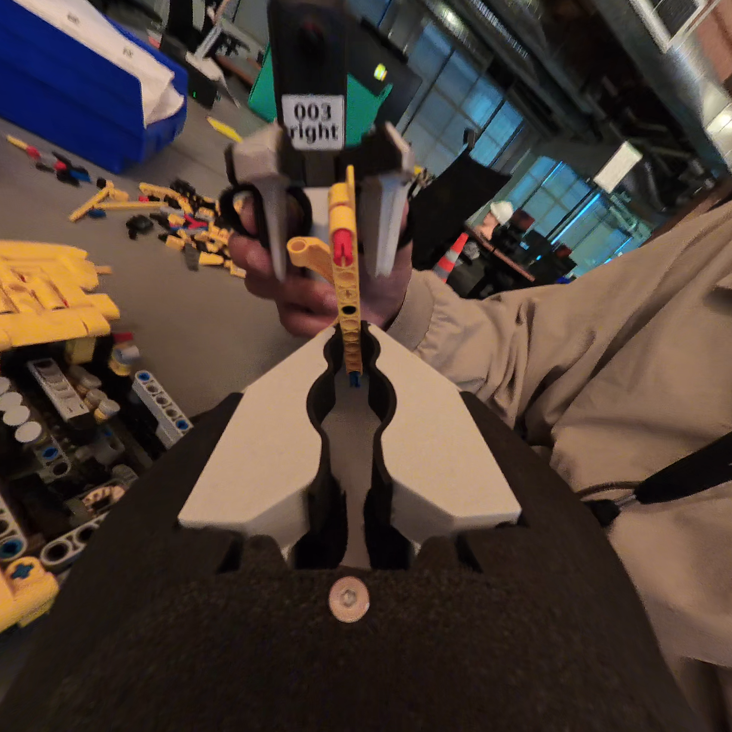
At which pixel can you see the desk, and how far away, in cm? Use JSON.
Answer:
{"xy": [194, 329], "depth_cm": 27.3}

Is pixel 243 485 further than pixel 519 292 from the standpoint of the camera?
No

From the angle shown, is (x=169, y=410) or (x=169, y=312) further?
(x=169, y=312)

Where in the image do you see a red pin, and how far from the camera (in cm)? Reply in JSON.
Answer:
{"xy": [341, 244], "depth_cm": 9.5}

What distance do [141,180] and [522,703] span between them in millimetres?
511

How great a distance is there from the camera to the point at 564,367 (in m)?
0.382

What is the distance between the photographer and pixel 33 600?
0.306ft

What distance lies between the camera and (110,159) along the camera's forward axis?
35.4 cm

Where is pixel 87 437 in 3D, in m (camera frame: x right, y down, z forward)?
(-0.110, 0.028, 0.134)

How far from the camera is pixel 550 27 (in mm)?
3944

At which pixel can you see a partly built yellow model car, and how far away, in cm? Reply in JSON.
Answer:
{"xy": [20, 298], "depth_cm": 13.0}

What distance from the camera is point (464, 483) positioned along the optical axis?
72mm

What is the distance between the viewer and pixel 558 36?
3.994 m

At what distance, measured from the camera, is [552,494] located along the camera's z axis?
0.071 meters

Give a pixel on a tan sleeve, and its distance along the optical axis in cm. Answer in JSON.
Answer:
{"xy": [569, 370], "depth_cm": 37.5}

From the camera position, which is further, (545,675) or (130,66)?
(130,66)

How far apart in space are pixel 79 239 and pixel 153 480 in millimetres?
298

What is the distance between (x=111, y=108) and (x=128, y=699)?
45.8 centimetres

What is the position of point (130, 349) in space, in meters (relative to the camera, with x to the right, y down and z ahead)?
(-0.114, -0.008, 0.165)

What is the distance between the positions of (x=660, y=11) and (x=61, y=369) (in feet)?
14.268

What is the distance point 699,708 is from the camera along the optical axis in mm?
232
